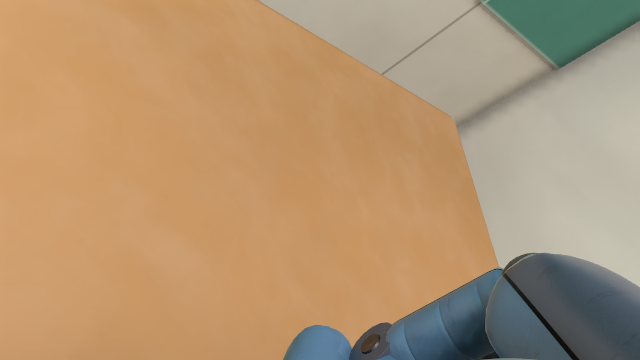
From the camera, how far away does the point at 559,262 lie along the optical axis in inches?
4.17

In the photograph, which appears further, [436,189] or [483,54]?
[483,54]

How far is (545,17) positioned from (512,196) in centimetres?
30.9

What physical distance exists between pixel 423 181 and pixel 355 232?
0.409ft

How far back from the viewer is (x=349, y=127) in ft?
1.481

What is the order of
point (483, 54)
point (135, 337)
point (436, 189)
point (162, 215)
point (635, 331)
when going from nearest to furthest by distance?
point (635, 331) → point (135, 337) → point (162, 215) → point (436, 189) → point (483, 54)

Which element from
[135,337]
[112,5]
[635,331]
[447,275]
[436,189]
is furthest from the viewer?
[436,189]

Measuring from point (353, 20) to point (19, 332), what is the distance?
2.488 ft

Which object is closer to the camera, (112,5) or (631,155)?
(112,5)

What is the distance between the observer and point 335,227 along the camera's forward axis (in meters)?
0.382

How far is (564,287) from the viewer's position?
0.316ft

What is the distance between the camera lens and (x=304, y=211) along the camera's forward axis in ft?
1.204

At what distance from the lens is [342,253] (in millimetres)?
375

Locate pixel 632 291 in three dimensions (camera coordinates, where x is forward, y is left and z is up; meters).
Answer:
(0.093, -0.049, -0.017)

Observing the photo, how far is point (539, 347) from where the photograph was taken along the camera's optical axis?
3.53 inches

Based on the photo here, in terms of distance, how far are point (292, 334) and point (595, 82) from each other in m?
0.873

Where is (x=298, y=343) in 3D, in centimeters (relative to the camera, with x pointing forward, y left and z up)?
(13.5, 0.5, -3.7)

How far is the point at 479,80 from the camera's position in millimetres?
1063

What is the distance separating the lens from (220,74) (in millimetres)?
370

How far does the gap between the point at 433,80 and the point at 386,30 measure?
0.166 metres

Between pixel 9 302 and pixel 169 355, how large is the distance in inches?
2.72

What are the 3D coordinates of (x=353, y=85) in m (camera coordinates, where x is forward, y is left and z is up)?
(0.487, -0.027, 0.078)
